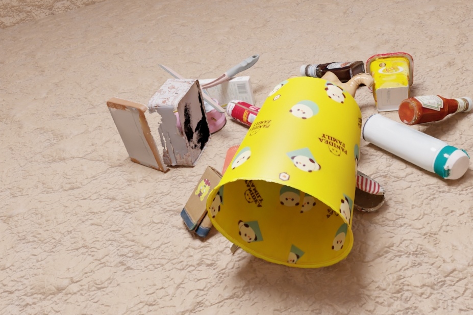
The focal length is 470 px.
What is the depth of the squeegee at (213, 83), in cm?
123.7
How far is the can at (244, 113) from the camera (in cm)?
119.3
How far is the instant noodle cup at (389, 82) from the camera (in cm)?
115.8
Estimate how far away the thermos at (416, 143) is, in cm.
95.5
